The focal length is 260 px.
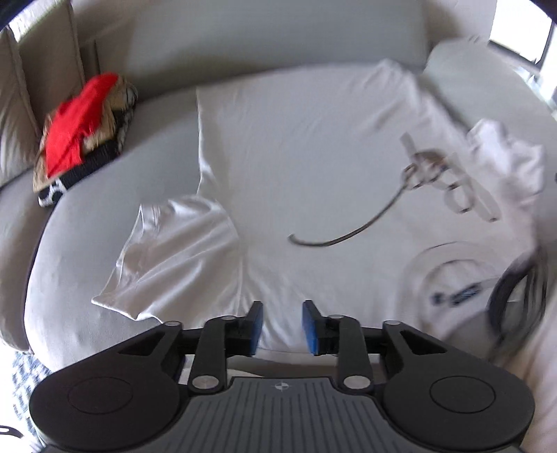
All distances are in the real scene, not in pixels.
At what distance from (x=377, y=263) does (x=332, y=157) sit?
6.11 inches

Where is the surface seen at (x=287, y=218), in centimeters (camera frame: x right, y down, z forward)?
(0.4, -2.7, 26.5)

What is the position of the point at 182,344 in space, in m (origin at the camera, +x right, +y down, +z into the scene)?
(-0.038, 0.037, 0.086)

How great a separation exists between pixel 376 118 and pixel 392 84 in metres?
0.151

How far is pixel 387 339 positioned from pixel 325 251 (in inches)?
6.23

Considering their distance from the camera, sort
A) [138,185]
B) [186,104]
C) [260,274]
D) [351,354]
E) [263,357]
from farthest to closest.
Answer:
[186,104]
[138,185]
[260,274]
[263,357]
[351,354]

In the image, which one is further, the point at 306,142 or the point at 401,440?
the point at 306,142

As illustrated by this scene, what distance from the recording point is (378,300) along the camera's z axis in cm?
20.8

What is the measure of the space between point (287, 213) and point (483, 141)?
1.171 ft

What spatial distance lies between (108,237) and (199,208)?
0.140 meters

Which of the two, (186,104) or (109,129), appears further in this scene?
(186,104)

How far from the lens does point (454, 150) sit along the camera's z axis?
304mm

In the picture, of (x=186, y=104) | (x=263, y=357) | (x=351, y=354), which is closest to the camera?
(x=351, y=354)

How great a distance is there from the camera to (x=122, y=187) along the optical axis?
334 millimetres

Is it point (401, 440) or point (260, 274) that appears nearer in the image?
point (401, 440)

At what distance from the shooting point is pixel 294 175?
0.985ft

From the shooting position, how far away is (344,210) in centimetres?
26.4

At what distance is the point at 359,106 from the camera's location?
1.224 ft

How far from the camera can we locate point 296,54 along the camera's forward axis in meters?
0.477

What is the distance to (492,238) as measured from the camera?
21.9 cm

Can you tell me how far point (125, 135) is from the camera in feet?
1.386

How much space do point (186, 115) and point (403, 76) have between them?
1.489 ft

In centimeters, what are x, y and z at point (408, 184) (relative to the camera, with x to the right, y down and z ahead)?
(15.0, -7.2, 27.7)
